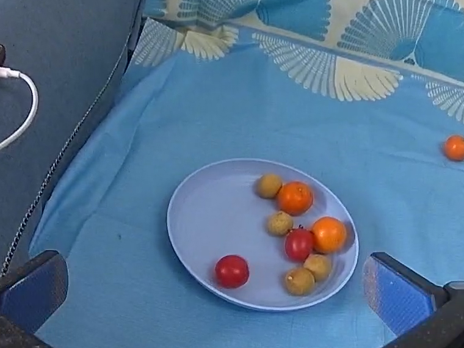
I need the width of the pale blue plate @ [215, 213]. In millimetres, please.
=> roughly 193 mm
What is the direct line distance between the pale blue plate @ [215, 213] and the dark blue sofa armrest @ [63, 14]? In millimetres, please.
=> roughly 280 mm
